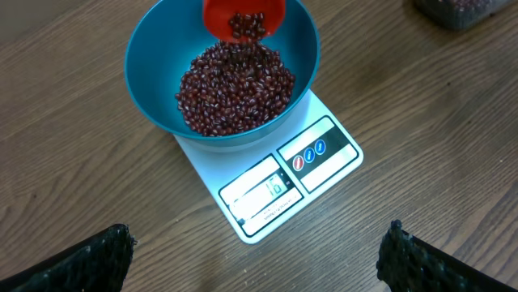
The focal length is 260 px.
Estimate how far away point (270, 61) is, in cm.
27.7
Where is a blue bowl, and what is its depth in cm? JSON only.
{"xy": [171, 37], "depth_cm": 26.7}
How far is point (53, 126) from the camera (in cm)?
32.9
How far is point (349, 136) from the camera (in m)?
0.274
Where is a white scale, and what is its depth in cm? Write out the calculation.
Position in the image: (267, 177)
Endpoints: (211, 192), (331, 113)
Size in the image = sqrt((331 - 211)^2 + (192 - 113)^2) = 144 px
Physical size ≈ 15.0 cm
Depth = focal length * physical size / size in the image = 260 * 15.0 / 144 = 27.1 cm
